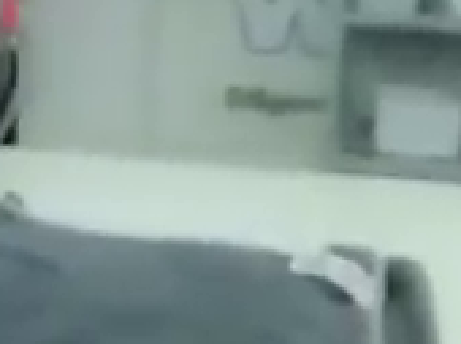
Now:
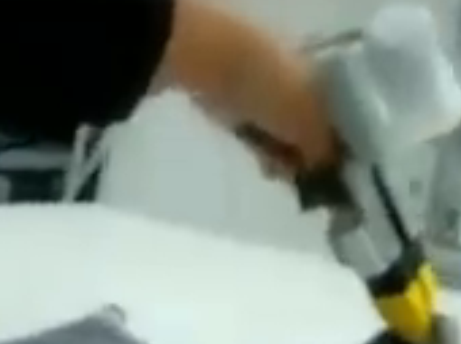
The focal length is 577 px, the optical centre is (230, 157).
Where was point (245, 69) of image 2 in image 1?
moved
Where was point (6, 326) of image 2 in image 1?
out of view
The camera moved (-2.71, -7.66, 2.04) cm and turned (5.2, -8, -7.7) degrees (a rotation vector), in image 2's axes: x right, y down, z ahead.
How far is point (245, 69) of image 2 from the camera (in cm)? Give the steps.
Same point in image 1: it moved, so can't triangulate
Estimated depth ≈ 32.1 cm
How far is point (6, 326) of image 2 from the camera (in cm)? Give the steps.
Same point in image 1: out of view, so can't triangulate
Estimated depth ≈ 45.7 cm
